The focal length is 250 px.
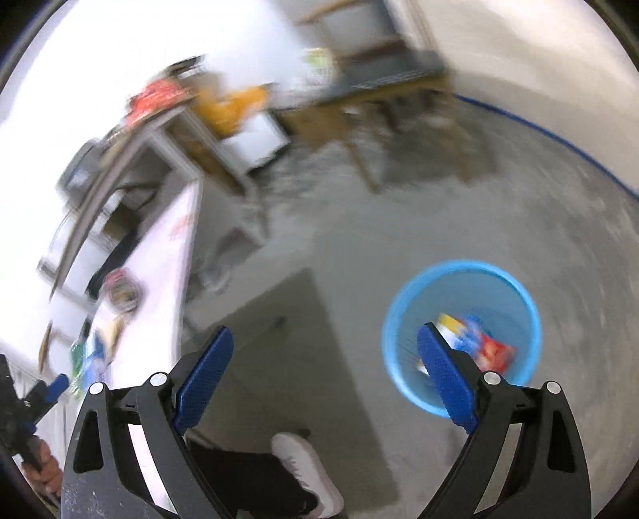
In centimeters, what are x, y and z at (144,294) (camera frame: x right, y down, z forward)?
(-28.4, 5.0, 30.3)

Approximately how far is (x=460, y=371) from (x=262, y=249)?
1033 millimetres

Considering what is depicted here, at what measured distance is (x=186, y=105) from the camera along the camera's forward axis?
37.21 inches

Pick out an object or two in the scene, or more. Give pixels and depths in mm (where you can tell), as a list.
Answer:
- white-and-yellow box (449,325)
- blue basket (515,287): 300 mm
- blue wrapper (471,331)
- red packet (493,351): 363 mm

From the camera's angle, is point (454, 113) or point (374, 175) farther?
point (374, 175)

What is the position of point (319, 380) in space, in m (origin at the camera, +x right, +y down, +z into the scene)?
(-0.020, 0.319, 0.609)

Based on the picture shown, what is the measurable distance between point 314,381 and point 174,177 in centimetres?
132.2

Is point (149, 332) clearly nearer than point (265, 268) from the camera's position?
Yes

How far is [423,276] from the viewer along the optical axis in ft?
1.29

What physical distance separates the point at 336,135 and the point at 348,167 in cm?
34.0

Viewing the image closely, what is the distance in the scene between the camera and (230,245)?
1213 millimetres

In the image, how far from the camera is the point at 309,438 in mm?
522

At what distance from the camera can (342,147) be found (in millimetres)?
1195

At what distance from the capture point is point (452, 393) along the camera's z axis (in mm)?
70

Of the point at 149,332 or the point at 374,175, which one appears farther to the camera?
the point at 374,175

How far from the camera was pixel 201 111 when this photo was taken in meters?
1.25

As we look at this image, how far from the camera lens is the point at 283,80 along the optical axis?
1.58 m

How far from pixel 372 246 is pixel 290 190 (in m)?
0.62
